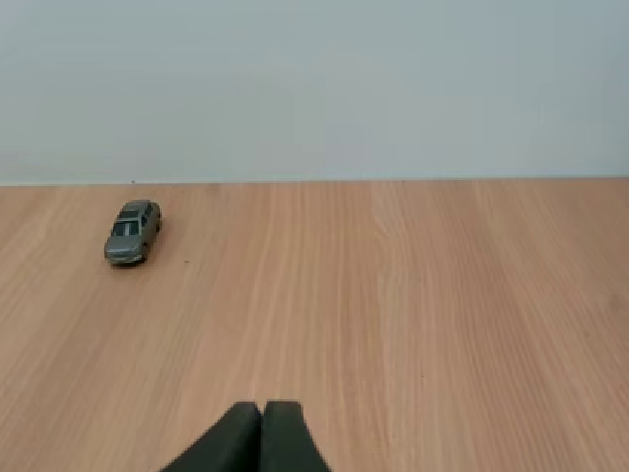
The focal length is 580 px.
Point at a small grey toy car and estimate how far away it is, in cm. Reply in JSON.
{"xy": [137, 226], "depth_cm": 39.6}
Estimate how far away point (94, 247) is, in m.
0.410
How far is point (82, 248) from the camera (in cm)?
40.9
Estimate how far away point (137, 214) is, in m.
0.404
